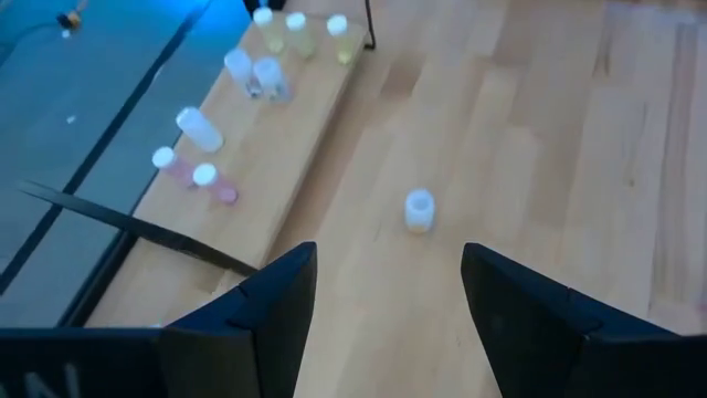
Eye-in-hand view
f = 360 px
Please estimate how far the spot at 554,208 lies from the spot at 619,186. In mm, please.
around 85 millimeters
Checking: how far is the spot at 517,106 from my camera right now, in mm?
around 502 millimeters
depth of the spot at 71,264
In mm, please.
around 1535 millimeters
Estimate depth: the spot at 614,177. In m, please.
around 0.441 meters
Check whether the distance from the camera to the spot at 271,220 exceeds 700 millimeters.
no
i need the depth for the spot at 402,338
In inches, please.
around 15.8 inches
